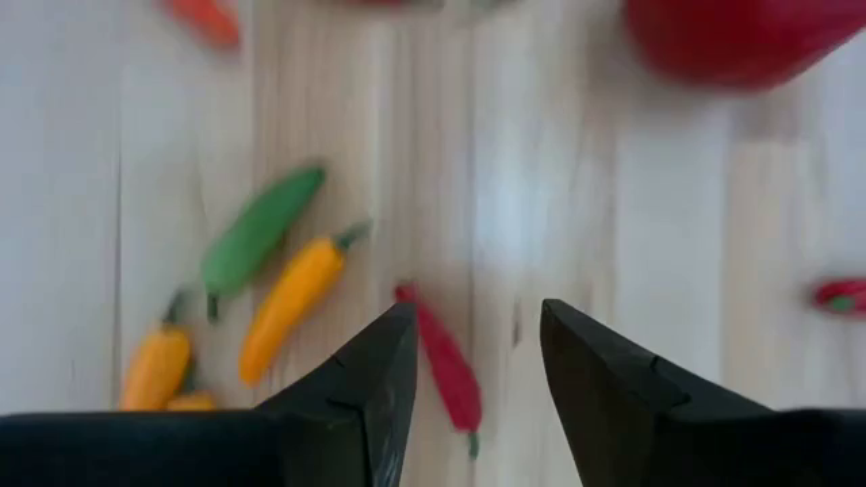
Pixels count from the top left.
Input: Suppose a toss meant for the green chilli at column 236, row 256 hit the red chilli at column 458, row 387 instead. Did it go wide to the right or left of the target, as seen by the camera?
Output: Right.
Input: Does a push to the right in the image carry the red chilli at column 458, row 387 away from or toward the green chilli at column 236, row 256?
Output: Away from.
